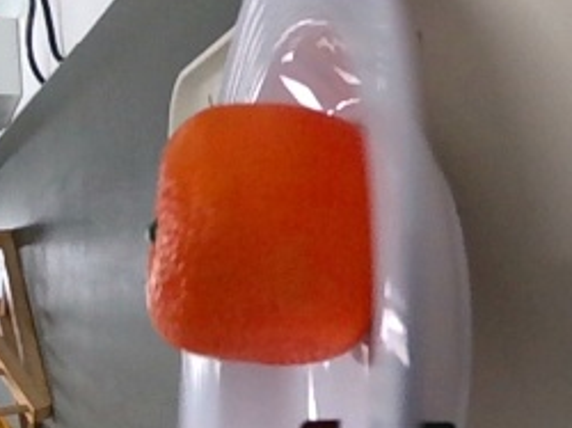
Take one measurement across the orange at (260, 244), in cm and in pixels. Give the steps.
Physical span ≈ 5.9 cm
Endpoints: (260, 104), (260, 362)
Span in pixels = 362 - 104 = 258 px
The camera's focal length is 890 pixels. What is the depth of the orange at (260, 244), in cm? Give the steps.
Distance from the camera = focal length * physical span / span in pixels = 890 * 5.9 / 258 = 20.4 cm
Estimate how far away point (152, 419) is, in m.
0.505
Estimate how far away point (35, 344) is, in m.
0.906
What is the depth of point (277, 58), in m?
0.259
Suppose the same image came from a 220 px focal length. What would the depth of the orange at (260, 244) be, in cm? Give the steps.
Distance from the camera = focal length * physical span / span in pixels = 220 * 5.9 / 258 = 5.0 cm
